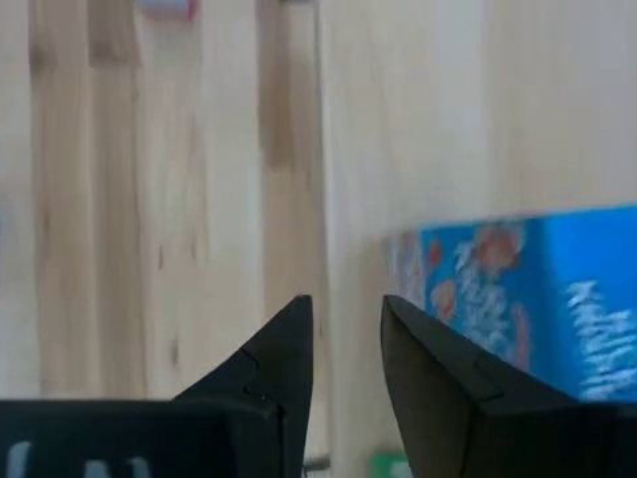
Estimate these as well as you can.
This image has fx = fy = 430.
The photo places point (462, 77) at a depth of 225 mm.
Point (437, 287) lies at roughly 159 mm from the camera.
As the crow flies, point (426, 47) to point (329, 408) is 191 mm.
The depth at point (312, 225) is 361 mm.
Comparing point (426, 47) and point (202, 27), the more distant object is point (202, 27).
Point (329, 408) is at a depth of 215 mm.
